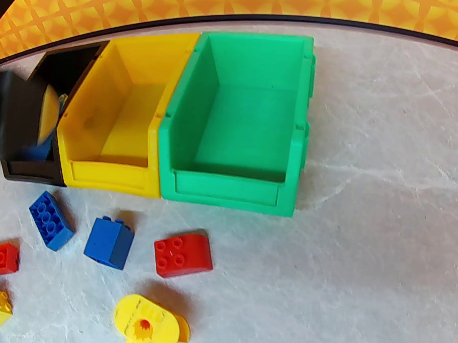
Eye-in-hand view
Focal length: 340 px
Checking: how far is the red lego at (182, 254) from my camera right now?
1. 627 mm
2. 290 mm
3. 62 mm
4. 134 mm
2.
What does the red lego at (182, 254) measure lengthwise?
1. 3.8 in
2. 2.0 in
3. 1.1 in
2.
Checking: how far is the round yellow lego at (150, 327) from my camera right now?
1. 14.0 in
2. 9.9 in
2.
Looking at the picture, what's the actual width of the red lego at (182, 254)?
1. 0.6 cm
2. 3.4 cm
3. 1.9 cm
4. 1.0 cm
2.
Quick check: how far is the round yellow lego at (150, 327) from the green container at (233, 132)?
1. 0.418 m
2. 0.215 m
2.
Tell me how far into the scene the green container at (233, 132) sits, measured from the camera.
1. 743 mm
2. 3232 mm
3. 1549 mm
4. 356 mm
4.
